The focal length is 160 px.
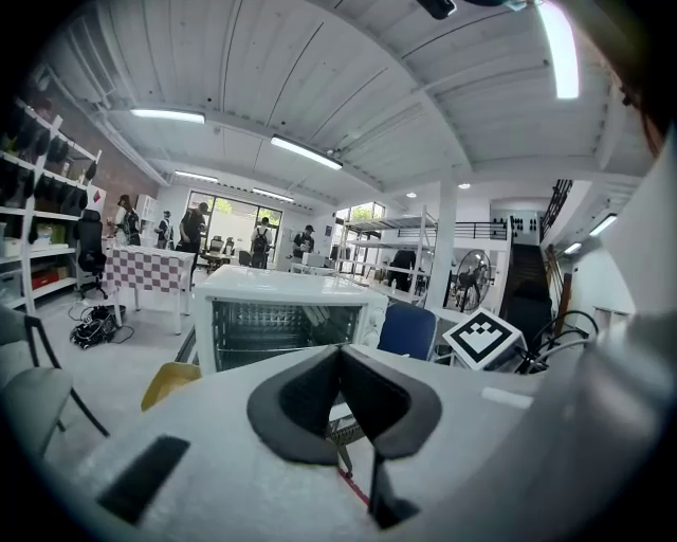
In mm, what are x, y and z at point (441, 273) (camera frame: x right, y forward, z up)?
(1590, 2248, -116)

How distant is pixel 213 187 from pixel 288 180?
2.378 metres

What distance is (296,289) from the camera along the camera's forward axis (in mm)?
311

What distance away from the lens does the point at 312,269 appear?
3088 mm

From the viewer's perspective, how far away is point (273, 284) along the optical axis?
0.318 m

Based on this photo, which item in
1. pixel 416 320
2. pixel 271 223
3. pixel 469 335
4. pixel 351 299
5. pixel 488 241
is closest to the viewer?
pixel 469 335

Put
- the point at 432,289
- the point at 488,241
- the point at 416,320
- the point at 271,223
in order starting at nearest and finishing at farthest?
1. the point at 416,320
2. the point at 432,289
3. the point at 271,223
4. the point at 488,241

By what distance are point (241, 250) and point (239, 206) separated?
51.70 inches

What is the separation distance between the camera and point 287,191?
412.2 centimetres

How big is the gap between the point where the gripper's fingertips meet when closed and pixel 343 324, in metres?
0.338

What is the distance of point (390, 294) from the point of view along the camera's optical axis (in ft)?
8.058

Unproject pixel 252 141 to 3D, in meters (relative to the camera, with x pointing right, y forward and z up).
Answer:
(-1.638, 2.313, 2.342)

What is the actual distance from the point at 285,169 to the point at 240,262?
110.65 inches

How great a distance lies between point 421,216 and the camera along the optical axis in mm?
2211

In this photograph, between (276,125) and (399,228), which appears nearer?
(276,125)

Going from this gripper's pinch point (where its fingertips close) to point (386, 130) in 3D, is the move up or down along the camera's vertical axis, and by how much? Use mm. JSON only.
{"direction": "up", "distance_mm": 1911}

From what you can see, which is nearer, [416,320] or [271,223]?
[416,320]

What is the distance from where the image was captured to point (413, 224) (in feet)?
8.858

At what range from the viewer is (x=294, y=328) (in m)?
0.550

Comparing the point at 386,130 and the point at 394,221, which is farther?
the point at 394,221

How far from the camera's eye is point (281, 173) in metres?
3.558

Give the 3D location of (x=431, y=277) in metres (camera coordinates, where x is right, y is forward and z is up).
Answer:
(1.472, 2.370, -0.188)

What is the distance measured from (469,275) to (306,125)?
10.205 feet

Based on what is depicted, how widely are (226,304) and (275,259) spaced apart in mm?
5078

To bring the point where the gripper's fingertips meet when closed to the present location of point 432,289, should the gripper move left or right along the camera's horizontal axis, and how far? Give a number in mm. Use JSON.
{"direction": "right", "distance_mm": 1462}

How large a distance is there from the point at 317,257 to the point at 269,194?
255.6 centimetres

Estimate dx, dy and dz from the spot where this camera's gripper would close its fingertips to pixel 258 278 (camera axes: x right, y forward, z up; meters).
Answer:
(-0.191, 0.228, 0.025)
